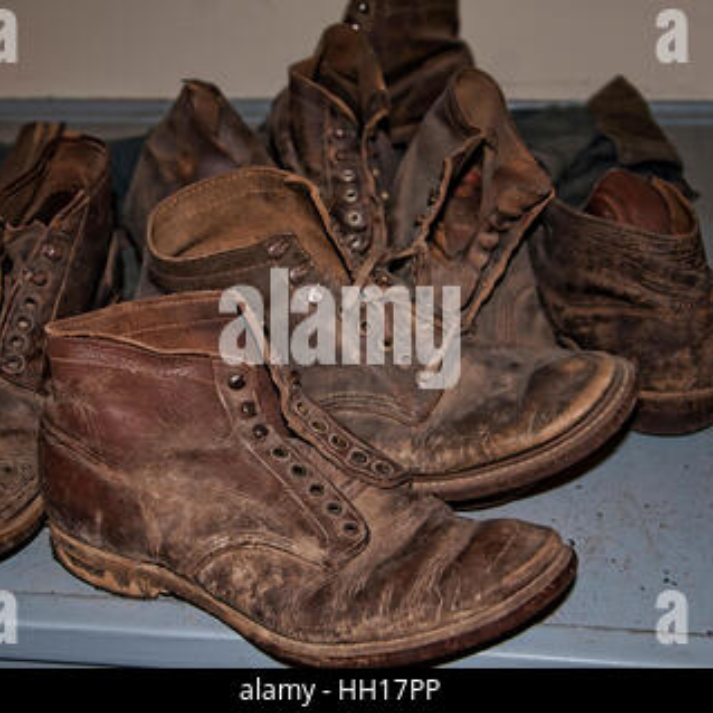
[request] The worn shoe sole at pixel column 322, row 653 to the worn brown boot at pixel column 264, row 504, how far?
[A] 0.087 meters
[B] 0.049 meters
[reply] A
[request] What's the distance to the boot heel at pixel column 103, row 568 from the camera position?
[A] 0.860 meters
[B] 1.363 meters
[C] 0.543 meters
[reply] A
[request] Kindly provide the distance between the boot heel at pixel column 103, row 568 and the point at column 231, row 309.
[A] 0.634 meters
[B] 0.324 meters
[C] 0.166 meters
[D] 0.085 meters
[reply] C
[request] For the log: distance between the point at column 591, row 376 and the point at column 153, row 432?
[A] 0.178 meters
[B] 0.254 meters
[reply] B
